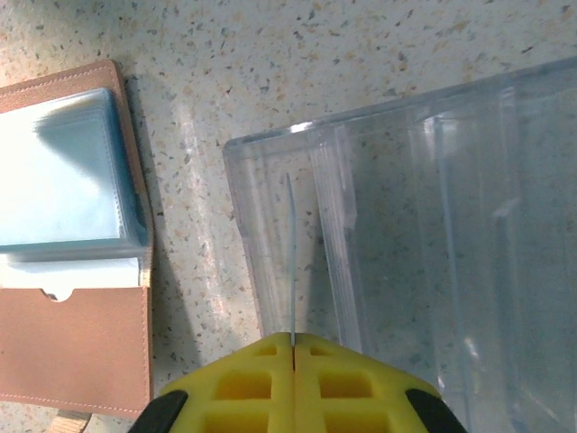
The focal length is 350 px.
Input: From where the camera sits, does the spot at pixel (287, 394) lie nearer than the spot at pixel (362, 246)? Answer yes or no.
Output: yes
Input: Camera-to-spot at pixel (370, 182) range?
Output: roughly 5.1 in
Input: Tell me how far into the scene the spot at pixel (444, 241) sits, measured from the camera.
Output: roughly 5.0 in
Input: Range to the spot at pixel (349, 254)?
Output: roughly 5.4 in
